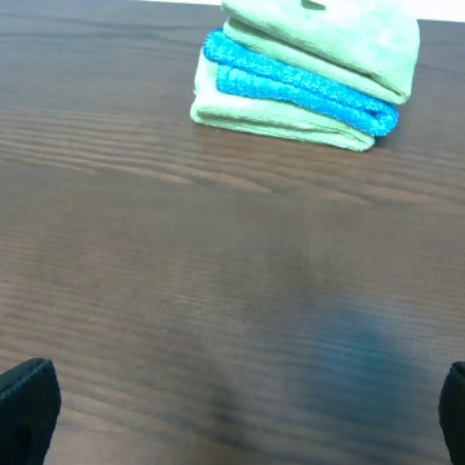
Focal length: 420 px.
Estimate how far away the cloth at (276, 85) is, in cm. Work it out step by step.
Actual span ≈ 15.5 cm
Opposite edges: (204, 53), (387, 134)
Span in the image = √((387 − 204)² + (134 − 53)²) = 200 px
Distance from the camera = focal length × actual span ÷ span in the image = 420 × 15.5 ÷ 200 = 32.5 cm
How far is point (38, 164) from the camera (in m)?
0.340
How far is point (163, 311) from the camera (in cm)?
25.0
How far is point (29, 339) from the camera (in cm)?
23.9
